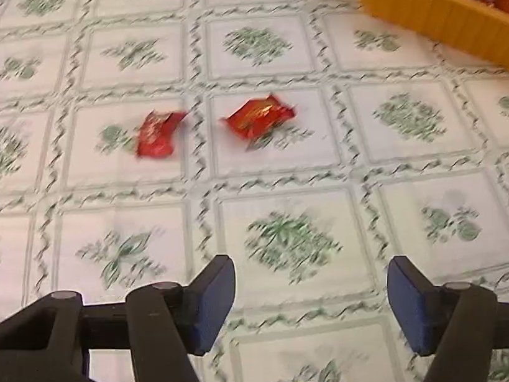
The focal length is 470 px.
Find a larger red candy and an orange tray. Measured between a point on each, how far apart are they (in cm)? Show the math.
Larger red candy: pixel (260, 118), depth: about 29.4 cm
Orange tray: pixel (480, 33), depth: about 35.3 cm
Difference across the image: about 18.6 cm
Depth difference = 35.3 - 29.4 = 5.9 cm
Straight-line distance = sqrt(difference across the image^2 + depth difference^2) = sqrt(18.6^2 + 5.9^2) = 19.5 cm
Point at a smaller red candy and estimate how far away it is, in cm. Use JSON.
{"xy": [160, 134], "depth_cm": 28.2}
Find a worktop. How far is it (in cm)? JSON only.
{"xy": [13, 20], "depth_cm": 35.3}
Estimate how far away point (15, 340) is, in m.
0.069
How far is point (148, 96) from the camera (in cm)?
31.8
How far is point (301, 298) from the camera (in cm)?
24.3
